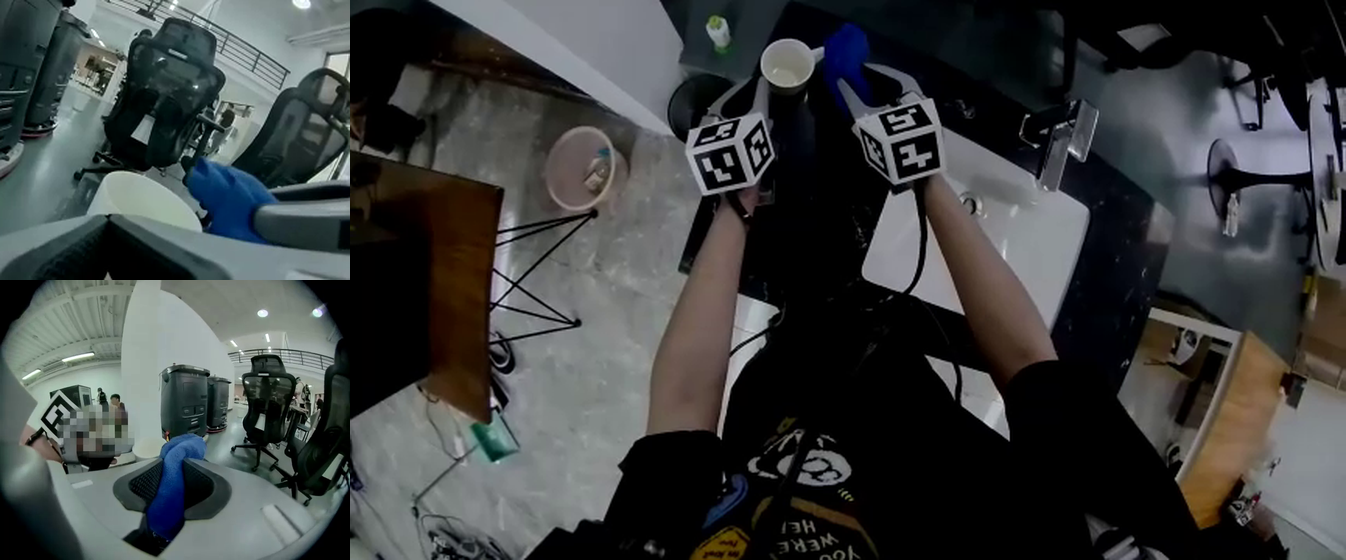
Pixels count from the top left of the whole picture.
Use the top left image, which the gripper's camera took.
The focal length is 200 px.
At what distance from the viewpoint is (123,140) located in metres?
1.116

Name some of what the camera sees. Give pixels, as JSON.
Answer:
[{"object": "white round mug", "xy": [141, 194]}]

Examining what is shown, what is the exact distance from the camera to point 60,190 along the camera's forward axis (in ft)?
3.292

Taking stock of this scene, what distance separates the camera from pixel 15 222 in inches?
24.98

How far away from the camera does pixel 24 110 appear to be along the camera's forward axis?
2.678 feet

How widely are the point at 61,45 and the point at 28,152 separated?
81.7 cm

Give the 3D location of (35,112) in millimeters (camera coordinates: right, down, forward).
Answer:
(-1001, -189, 1190)

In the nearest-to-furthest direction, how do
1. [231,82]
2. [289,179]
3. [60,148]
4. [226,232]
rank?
[226,232] → [289,179] → [60,148] → [231,82]

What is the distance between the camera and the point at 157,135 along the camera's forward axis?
3.677ft

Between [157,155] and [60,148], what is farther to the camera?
[60,148]

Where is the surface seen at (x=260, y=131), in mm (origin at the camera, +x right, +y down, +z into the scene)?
(352, -31, 839)

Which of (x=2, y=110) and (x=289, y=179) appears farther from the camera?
(x=289, y=179)

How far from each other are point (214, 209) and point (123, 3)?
6.384m

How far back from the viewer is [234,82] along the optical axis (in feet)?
20.240

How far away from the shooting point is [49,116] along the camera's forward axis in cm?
143.6

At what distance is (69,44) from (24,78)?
0.726m

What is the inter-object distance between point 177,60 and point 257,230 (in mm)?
925

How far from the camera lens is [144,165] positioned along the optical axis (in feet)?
3.823
